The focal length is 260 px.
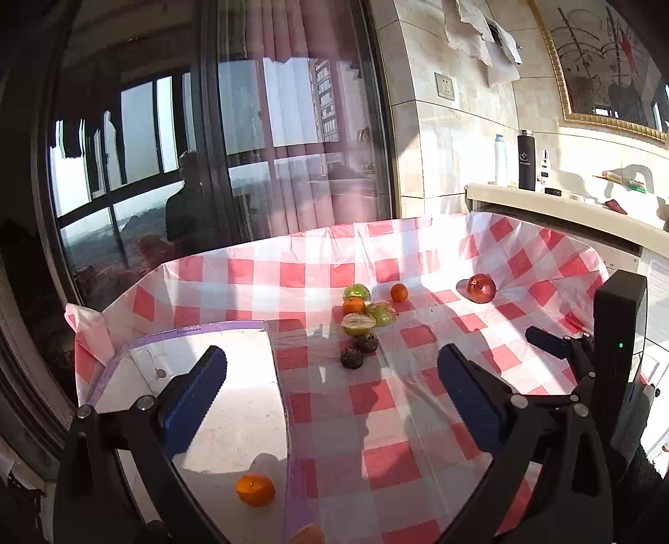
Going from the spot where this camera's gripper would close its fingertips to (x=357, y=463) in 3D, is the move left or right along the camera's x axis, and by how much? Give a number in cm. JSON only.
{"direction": "right", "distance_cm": 2.8}

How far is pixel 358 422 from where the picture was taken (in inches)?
11.51

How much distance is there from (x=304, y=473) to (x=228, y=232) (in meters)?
0.514

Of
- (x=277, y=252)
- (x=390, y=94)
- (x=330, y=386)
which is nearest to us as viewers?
(x=330, y=386)

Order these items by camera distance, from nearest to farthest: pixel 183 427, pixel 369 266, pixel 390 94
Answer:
pixel 183 427 < pixel 369 266 < pixel 390 94

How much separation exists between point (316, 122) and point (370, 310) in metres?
0.552

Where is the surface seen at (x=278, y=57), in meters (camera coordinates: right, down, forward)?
(-0.155, -0.614, 0.519)

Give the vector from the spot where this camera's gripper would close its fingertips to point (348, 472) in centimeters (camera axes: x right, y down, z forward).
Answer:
(1.8, 18.4, 9.7)

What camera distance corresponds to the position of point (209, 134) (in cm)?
47.1

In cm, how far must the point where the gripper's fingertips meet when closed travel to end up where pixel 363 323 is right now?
32.6

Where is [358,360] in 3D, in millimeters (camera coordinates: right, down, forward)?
(39, 130, 381)

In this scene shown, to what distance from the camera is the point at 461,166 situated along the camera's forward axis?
73.8cm

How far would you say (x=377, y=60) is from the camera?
1.958 ft

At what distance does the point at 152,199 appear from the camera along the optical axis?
52.9cm

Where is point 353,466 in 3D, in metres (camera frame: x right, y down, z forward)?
(0.023, 0.215, 0.233)

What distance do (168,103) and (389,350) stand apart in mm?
758

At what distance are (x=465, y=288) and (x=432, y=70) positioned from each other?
674 millimetres

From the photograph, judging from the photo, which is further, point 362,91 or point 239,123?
point 362,91

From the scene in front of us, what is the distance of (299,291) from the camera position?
1.818 feet

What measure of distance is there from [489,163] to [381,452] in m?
1.027

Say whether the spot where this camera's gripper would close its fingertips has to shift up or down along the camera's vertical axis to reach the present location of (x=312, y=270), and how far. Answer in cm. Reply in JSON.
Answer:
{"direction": "up", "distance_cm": 4.7}

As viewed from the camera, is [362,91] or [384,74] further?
[362,91]

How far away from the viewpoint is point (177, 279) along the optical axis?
0.478 meters

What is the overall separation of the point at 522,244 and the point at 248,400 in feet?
2.096

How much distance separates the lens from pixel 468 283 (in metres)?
0.499

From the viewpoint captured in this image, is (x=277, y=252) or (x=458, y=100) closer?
(x=277, y=252)

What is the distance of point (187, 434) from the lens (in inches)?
2.59
